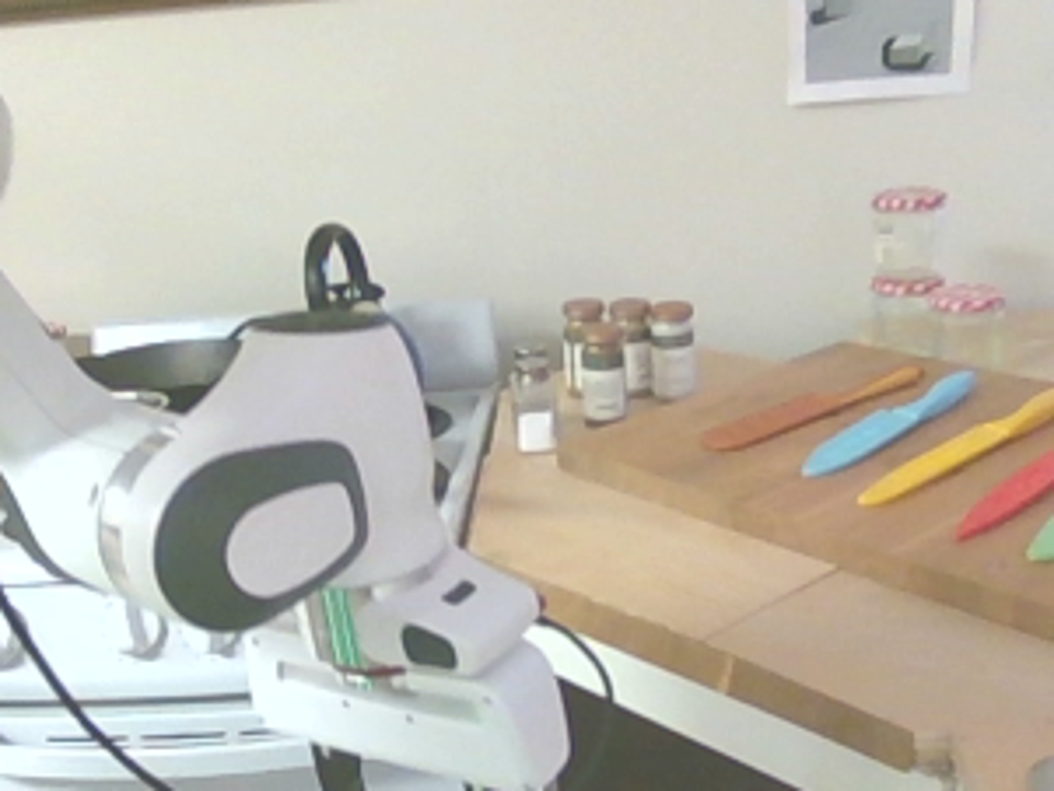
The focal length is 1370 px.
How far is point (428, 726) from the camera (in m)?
0.738
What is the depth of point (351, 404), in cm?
65.6
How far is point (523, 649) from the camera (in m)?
0.712
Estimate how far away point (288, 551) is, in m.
0.625
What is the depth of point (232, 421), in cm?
62.9
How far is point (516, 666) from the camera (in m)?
0.701
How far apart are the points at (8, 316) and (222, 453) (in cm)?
12.3
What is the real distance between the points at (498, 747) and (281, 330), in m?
0.240
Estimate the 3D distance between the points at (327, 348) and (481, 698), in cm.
19.5
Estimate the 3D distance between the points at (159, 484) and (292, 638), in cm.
18.1
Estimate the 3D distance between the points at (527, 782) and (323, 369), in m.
0.239
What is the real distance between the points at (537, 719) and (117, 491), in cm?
23.8
